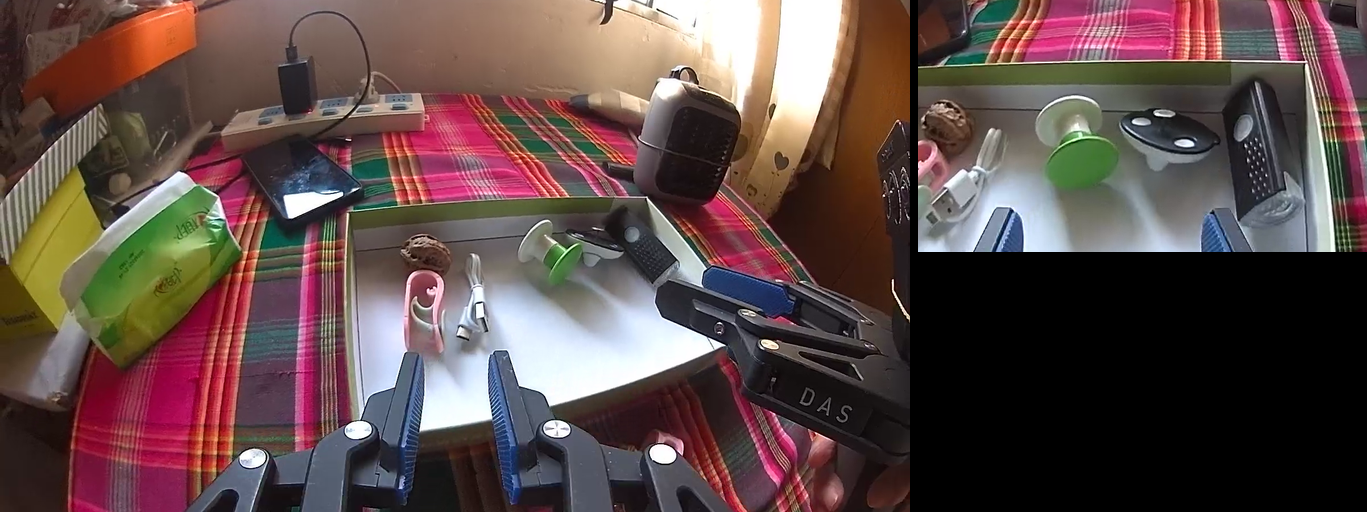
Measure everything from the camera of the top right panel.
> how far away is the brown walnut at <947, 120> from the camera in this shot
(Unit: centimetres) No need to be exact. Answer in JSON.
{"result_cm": 23}
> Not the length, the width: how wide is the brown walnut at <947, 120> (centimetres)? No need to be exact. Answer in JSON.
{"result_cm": 3}
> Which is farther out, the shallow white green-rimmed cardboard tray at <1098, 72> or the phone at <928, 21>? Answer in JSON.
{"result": "phone"}
